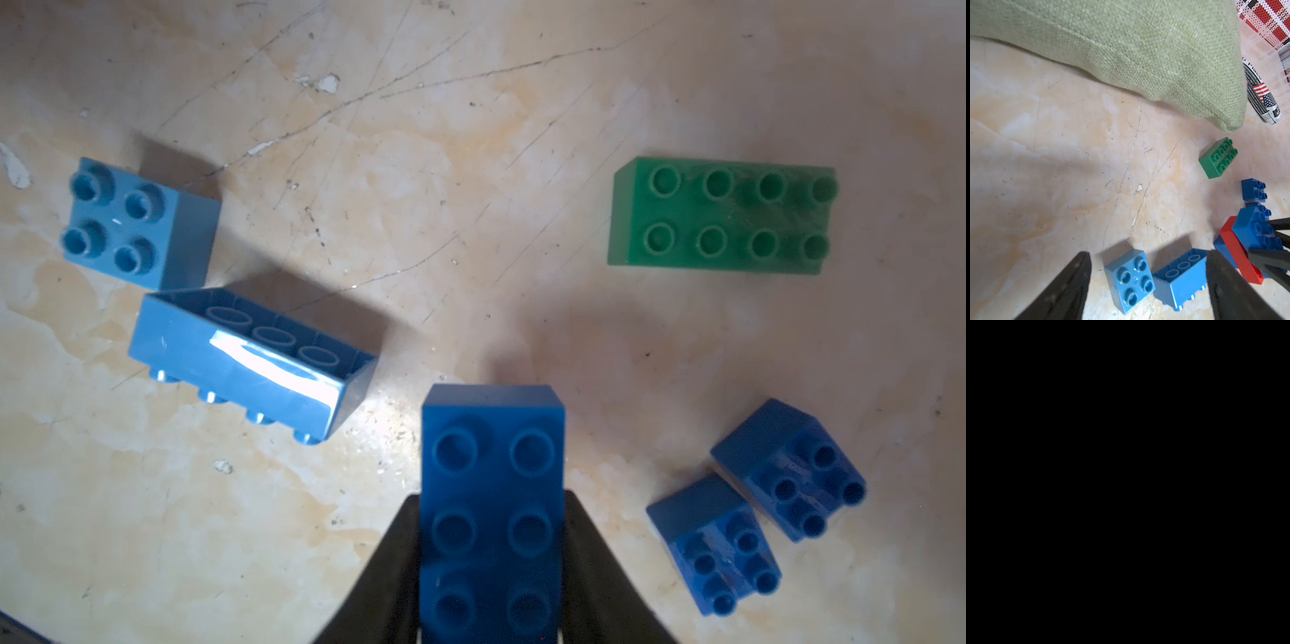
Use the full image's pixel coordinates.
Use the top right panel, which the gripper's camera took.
Ignoring sideways offset, the blue block at (1249, 235) is ahead of the fingertips along the approach axis by 6.2 cm.
The horizontal offset in the image from the tool tip to the green brick at (1218, 158) is 9.7 cm right.
The blue block at (1249, 235) is positioned to the gripper's right.
The forward distance from the fingertips along the gripper's pointing direction to the green brick at (1218, 158) is 15.6 cm.
